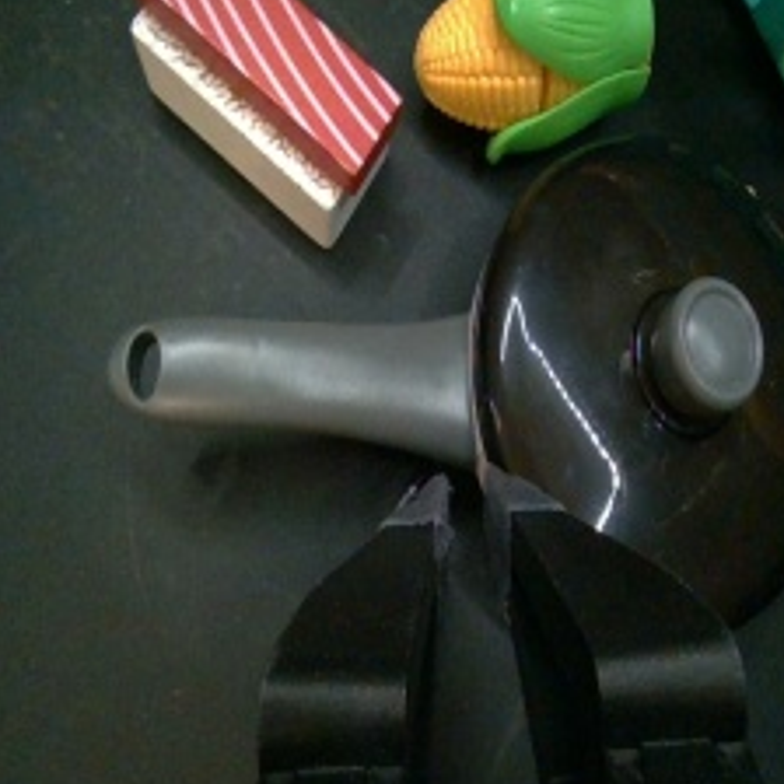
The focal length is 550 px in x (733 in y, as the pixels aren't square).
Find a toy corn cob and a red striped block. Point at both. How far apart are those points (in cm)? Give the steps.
Toy corn cob: pixel (526, 64), depth ≈ 16.7 cm
Red striped block: pixel (327, 99), depth ≈ 15.5 cm
Gap across the image ≈ 6.0 cm
Depth gap = 16.7 - 15.5 = 1.2 cm
Distance = √(gap across the image² + depth gap²) = √(6.0² + 1.2²) = 6.1 cm
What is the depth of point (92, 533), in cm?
15.1
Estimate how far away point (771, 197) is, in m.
0.215
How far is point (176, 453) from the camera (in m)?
0.158
